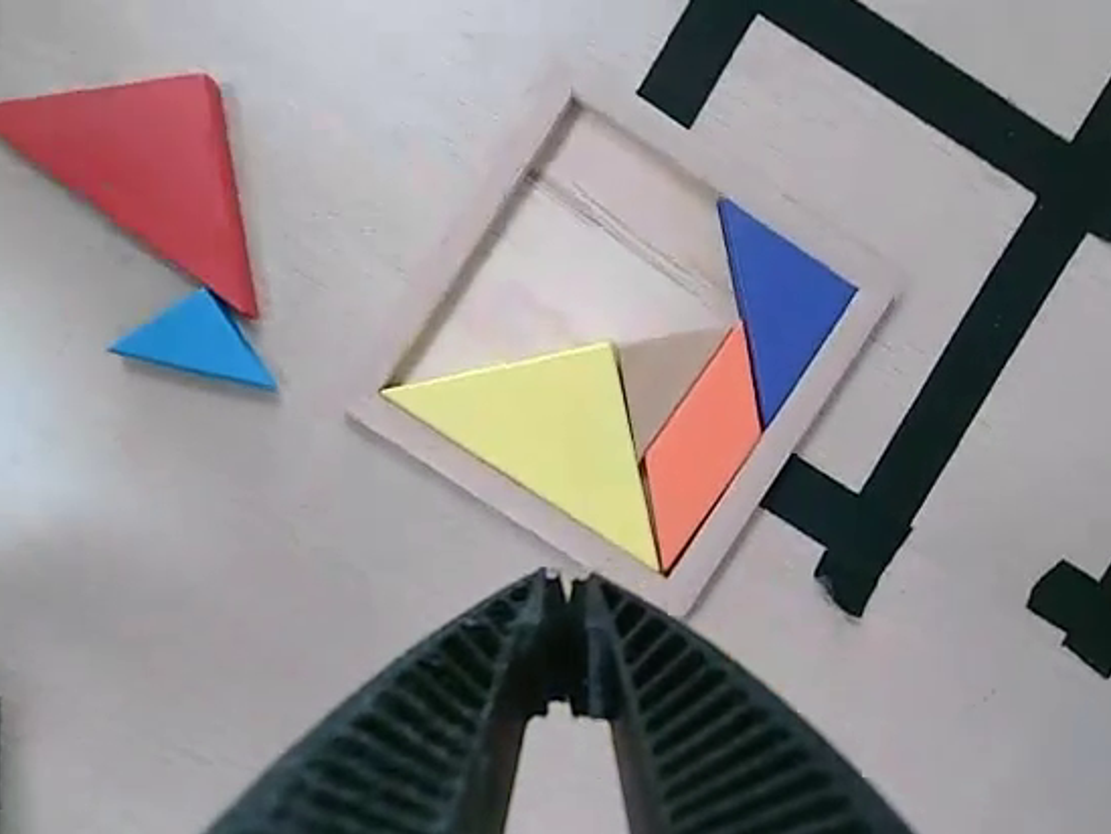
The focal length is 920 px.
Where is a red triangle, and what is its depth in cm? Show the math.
Location: (152, 171)
Endpoints: (113, 222), (215, 84)
Apparent size = √((215 - 113)² + (222 - 84)²) = 172 px
Real size ≈ 5.1 cm
Depth = focal length · real size / apparent size = 920 · 5.1 / 172 = 27.3 cm
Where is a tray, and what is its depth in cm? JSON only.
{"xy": [468, 247], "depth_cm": 27.8}
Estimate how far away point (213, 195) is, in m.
0.27
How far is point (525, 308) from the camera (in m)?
0.28
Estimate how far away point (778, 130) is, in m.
0.28
